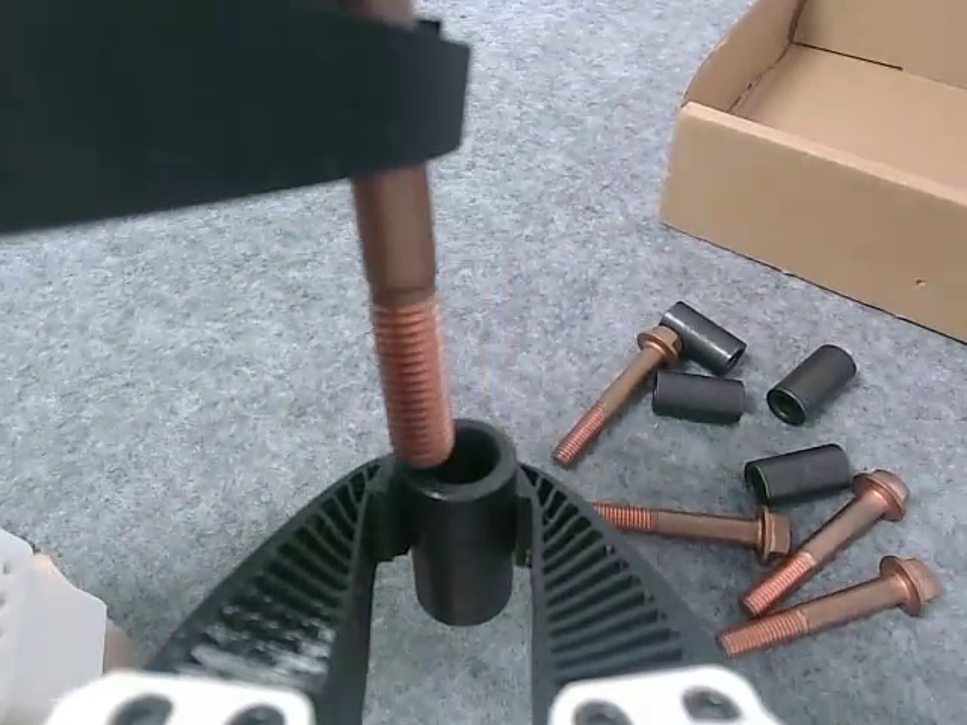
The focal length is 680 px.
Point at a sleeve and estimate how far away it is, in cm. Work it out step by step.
Pixel: (461, 567)
Edge pixels: (409, 529), (517, 516)
Size in pixels = √((517 − 409)² + (529 − 516)²) = 109 px
Physical size ≈ 1.9 cm
Distance = focal length × physical size ÷ size in pixels = 680 × 1.9 ÷ 109 = 11.9 cm
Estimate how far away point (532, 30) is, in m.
0.45
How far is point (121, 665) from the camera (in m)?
0.23
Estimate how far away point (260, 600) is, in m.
0.09
